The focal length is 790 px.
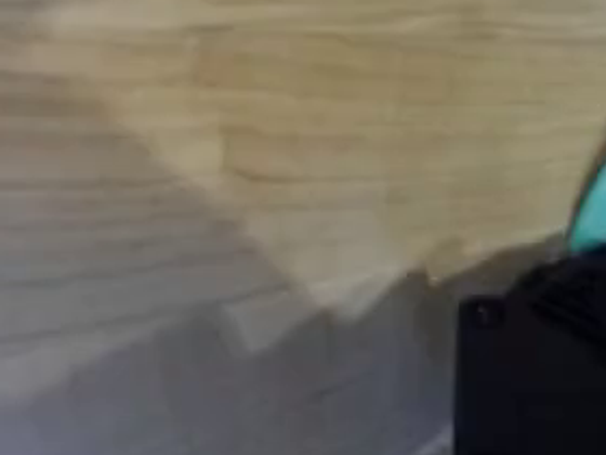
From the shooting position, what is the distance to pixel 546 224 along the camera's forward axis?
0.19 meters

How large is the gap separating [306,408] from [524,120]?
83 mm

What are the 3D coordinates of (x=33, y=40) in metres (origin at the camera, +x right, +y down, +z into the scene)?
(-0.037, -0.026, 0.117)

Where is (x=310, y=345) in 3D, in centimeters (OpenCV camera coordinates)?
(0.2, 2.2, 15.2)

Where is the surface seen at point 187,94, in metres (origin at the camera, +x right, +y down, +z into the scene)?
(-0.018, -0.021, 0.131)

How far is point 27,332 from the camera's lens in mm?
122

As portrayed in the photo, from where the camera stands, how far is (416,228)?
164 millimetres

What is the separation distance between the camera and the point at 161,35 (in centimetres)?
12.7

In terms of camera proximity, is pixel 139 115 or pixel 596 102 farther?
pixel 596 102

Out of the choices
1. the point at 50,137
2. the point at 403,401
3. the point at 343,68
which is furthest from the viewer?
the point at 403,401

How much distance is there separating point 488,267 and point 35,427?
99 millimetres

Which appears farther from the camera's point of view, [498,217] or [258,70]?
[498,217]

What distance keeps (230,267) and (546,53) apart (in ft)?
0.31

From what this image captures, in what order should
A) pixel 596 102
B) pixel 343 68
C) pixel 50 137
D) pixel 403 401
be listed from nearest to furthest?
pixel 50 137 → pixel 343 68 → pixel 403 401 → pixel 596 102

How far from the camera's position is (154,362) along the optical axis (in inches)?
5.28

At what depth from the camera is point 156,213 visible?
0.13 m

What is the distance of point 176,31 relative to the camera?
128mm

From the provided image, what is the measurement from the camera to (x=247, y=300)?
0.14 m

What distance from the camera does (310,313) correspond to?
15.1cm

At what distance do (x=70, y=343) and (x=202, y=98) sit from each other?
0.04 metres

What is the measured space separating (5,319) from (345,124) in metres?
0.07

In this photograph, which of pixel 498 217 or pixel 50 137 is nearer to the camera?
pixel 50 137
